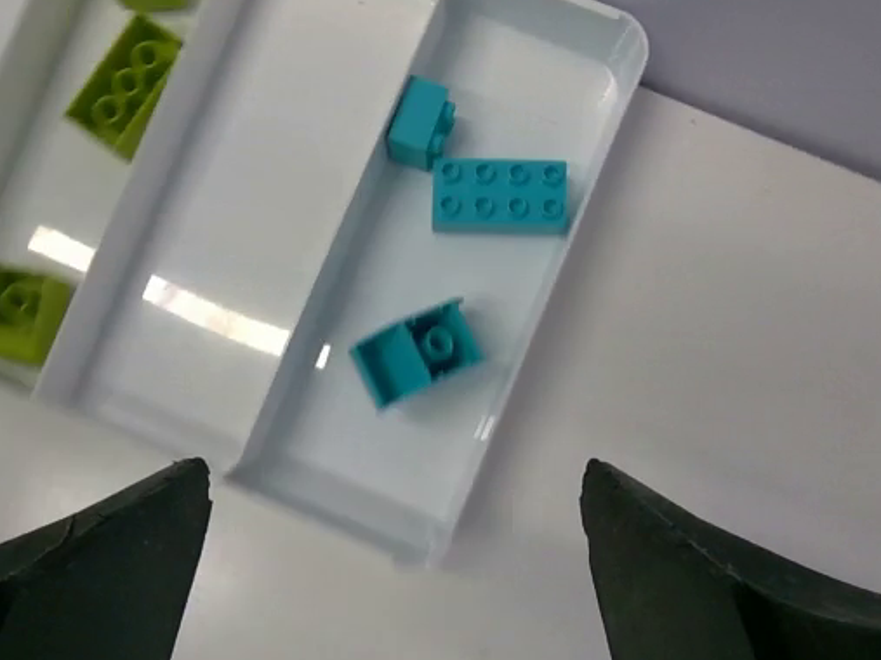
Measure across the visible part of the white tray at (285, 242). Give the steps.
True size: about 20.1 cm
Edge pixels: (150, 127), (546, 301)
Size in pixels = sqrt((546 - 150)^2 + (301 - 127)^2) = 433 px
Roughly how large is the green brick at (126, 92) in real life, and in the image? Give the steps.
True size: about 6.1 cm
Edge pixels: (97, 137), (167, 32)
Size in pixels = sqrt((167 - 97)^2 + (137 - 32)^2) = 126 px
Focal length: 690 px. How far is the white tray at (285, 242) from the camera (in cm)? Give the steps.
Distance from the camera = focal length * true size / size in pixels = 690 * 20.1 / 433 = 32.0 cm
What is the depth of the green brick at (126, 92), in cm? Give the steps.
Distance from the camera = focal length * true size / size in pixels = 690 * 6.1 / 126 = 33.4 cm
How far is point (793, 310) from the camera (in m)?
0.319
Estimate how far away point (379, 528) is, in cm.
32.6
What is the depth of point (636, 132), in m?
0.324
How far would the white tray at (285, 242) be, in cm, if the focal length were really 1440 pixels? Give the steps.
Distance from the camera = focal length * true size / size in pixels = 1440 * 20.1 / 433 = 66.8 cm
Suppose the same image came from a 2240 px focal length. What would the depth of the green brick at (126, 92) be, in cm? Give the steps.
Distance from the camera = focal length * true size / size in pixels = 2240 * 6.1 / 126 = 108.4 cm
